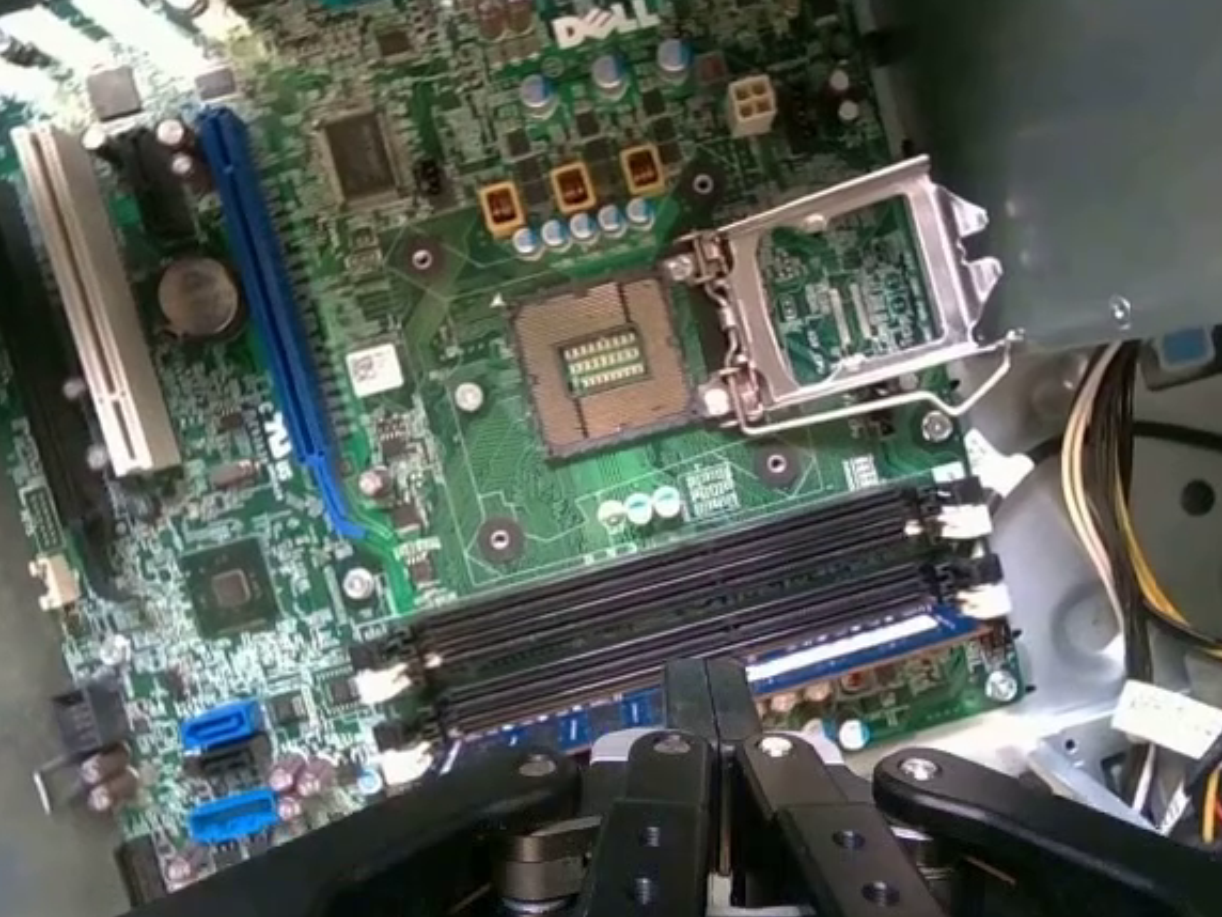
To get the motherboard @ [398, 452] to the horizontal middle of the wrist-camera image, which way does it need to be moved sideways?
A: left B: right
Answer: B
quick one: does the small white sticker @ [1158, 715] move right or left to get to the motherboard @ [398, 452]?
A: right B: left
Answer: B
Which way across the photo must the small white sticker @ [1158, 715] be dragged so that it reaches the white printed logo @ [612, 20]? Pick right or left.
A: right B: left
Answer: B
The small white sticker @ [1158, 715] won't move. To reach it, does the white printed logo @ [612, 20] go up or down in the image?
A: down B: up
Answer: A
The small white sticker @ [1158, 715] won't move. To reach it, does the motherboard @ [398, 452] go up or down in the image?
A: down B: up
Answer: A
